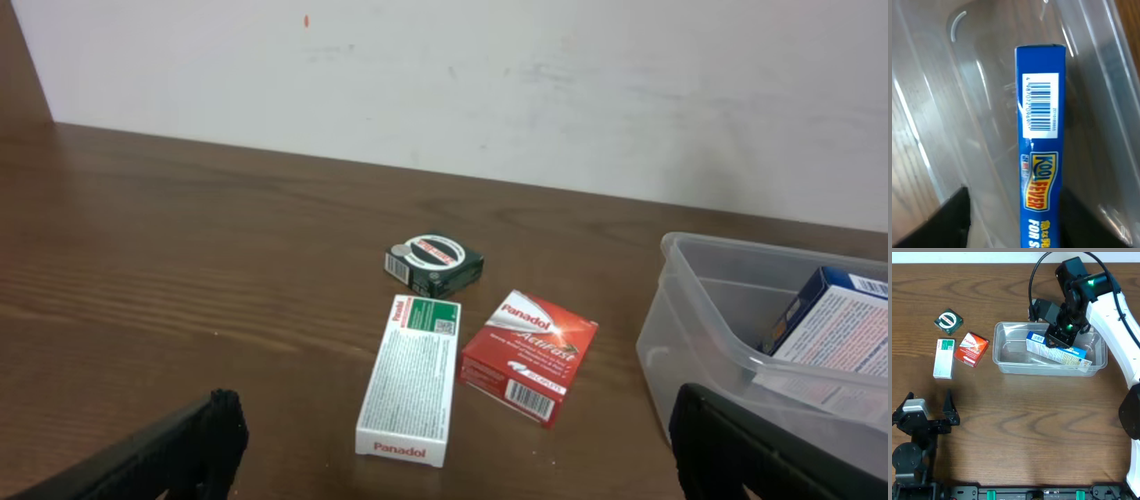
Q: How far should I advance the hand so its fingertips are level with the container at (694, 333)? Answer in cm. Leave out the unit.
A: 14.4
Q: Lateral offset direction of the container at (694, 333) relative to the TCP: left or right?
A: right
